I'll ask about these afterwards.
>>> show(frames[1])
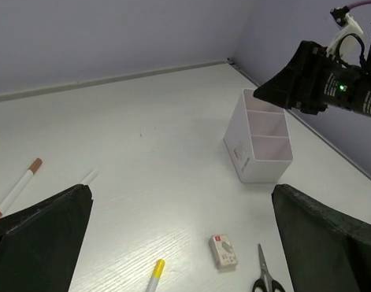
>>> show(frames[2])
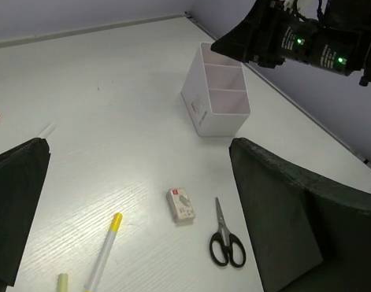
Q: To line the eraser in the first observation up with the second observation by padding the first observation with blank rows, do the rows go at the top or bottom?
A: bottom
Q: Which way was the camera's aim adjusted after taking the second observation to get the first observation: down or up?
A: up
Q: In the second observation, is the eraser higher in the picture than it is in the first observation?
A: yes
